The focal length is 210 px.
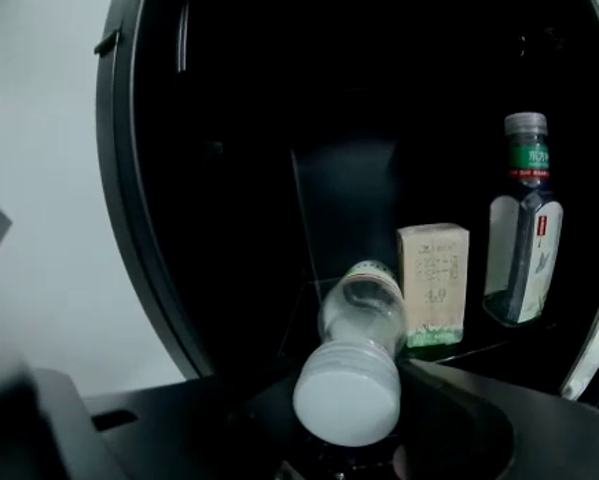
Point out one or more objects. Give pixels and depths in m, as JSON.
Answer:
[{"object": "small carton", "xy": [432, 281], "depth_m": 0.144}, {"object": "green label", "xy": [525, 240], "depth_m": 0.109}, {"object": "white cap", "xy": [352, 384], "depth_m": 0.062}]

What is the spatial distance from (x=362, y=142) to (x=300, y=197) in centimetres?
14.0

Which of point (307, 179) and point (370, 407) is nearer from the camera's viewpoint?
point (370, 407)

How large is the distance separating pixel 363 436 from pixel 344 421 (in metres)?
0.012

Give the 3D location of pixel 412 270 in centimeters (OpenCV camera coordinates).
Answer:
(9.0, 2.3, 14.7)

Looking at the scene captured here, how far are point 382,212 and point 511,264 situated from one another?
227 millimetres

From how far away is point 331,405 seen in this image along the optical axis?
6.5cm

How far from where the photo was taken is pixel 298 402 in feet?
0.229

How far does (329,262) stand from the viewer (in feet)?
1.250

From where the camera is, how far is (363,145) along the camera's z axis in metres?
0.320

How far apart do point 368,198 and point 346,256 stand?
11.1cm

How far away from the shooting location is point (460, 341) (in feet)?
0.471

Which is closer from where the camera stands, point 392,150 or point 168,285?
point 168,285

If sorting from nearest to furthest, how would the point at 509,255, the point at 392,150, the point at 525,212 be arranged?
the point at 525,212 → the point at 509,255 → the point at 392,150

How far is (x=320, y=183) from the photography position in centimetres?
35.7

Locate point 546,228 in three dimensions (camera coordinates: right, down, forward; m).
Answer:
(0.199, -0.016, 0.096)

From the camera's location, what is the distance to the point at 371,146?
31.8 centimetres

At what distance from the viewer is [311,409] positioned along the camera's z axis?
68 mm
